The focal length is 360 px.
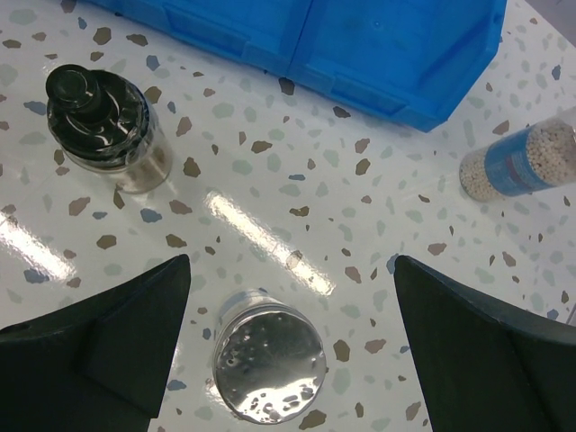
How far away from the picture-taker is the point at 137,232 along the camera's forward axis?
0.311 m

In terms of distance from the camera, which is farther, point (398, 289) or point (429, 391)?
point (398, 289)

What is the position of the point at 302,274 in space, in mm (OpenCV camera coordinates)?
(7, 50, 338)

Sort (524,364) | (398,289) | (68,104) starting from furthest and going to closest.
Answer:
(68,104)
(398,289)
(524,364)

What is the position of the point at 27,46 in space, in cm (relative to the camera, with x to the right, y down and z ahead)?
(-23.8, -15.6, 31.1)

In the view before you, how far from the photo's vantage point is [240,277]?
0.326 meters

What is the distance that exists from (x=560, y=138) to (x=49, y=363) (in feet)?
1.128

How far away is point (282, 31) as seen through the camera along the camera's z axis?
1.180 feet

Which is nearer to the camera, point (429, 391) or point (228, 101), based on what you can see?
point (429, 391)

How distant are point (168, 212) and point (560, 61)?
49.9 centimetres

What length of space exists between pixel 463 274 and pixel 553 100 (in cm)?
25.2

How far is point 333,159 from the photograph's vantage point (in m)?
0.358

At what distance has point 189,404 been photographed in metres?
0.303

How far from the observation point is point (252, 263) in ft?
1.081

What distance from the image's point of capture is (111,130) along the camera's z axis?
0.208 metres

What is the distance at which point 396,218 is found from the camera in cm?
36.5

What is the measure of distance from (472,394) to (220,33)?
314 mm

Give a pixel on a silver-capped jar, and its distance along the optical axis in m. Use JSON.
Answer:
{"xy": [268, 364], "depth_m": 0.175}
